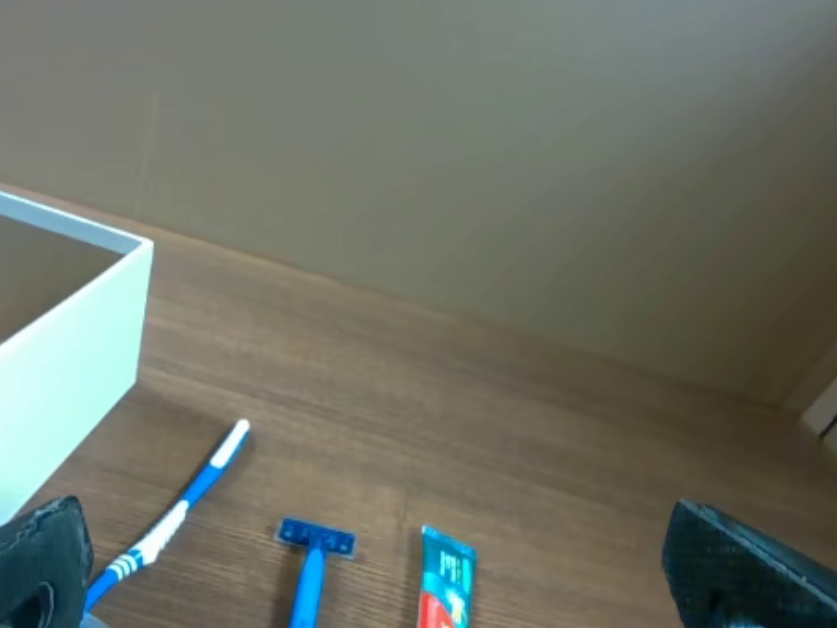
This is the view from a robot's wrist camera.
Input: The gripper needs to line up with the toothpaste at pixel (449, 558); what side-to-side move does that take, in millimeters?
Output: right by 30 mm
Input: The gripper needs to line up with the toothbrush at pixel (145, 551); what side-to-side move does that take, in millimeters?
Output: left by 114 mm
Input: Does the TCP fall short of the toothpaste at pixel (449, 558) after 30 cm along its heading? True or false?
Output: false
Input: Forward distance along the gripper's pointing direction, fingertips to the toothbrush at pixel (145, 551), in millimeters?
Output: 131 mm
